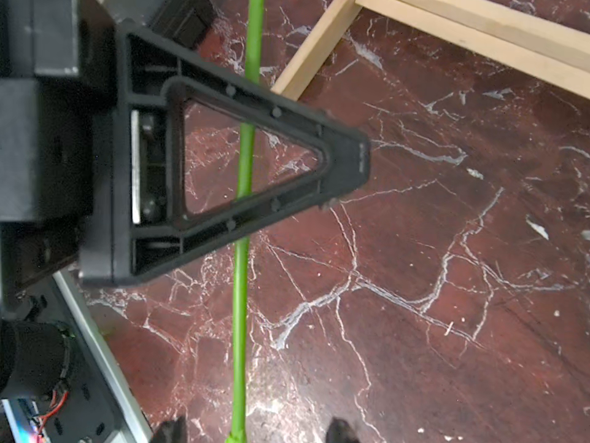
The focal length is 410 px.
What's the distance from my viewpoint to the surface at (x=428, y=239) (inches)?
11.8

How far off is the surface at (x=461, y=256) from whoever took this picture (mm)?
290

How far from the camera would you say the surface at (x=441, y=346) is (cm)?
28.1

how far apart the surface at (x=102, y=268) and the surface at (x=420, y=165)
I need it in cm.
25.8

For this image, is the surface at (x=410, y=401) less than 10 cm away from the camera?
No

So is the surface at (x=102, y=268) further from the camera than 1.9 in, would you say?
Yes

